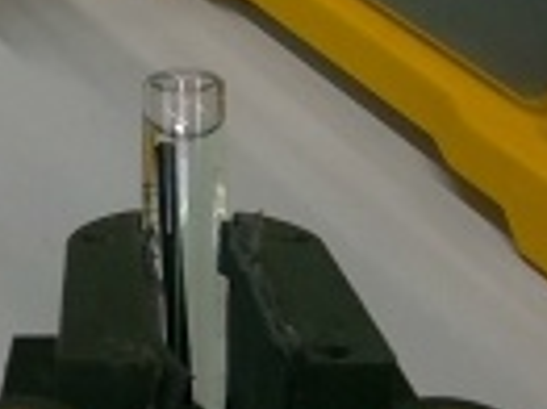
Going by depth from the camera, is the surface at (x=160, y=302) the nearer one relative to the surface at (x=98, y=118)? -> yes
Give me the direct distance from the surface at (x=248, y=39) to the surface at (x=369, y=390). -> Best guess: 8.2 inches.
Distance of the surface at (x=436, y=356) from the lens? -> Maybe 7.9 inches.
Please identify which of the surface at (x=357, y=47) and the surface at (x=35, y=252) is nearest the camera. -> The surface at (x=35, y=252) is closer.
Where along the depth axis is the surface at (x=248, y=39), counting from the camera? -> About 10.8 inches from the camera.
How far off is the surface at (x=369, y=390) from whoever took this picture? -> Roughly 3.0 inches.
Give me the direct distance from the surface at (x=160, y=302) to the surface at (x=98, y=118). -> Looks like 6.4 inches.
